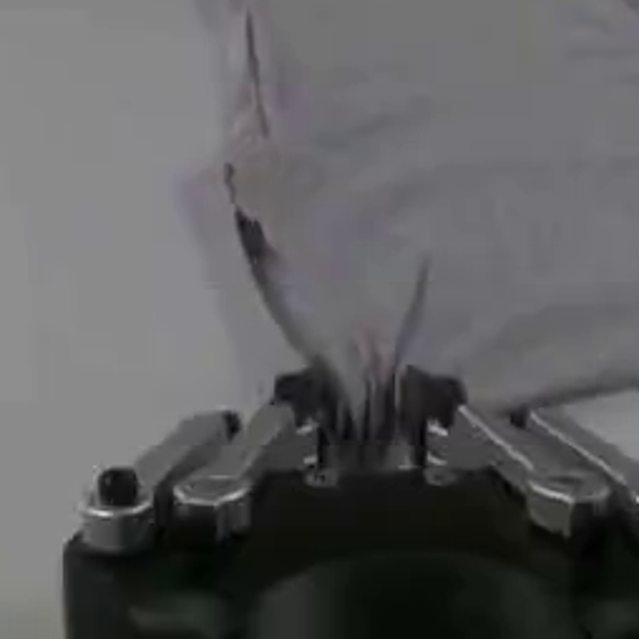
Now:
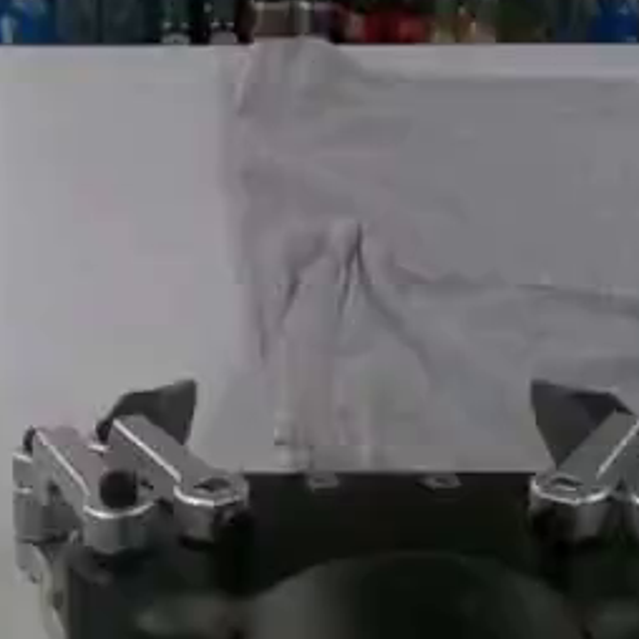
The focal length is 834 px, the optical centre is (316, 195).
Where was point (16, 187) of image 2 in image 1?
out of view
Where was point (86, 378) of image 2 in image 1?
out of view
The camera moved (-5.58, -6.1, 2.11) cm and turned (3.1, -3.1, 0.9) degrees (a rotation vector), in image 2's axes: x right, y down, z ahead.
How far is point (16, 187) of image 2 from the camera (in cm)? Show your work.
Match in image 1: out of view, so can't triangulate
Depth by eye ≈ 38.1 cm
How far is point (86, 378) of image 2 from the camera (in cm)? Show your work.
Match in image 1: out of view, so can't triangulate
Depth by eye ≈ 28.6 cm
